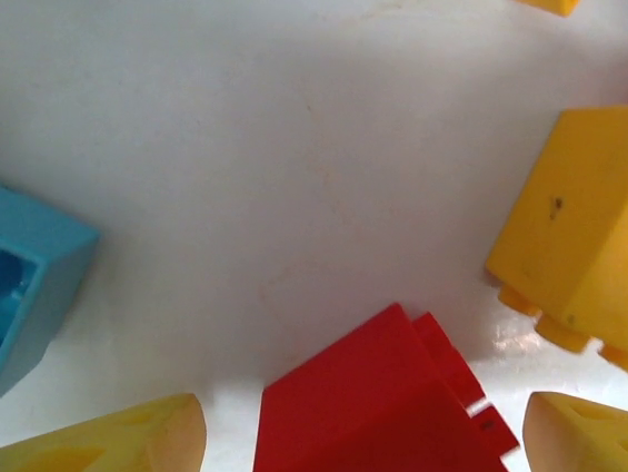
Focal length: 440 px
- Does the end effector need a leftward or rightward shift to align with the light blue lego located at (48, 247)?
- left
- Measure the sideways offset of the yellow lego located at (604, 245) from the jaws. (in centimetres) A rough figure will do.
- 4 centimetres right
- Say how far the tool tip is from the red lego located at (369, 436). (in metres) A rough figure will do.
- around 0.02 metres
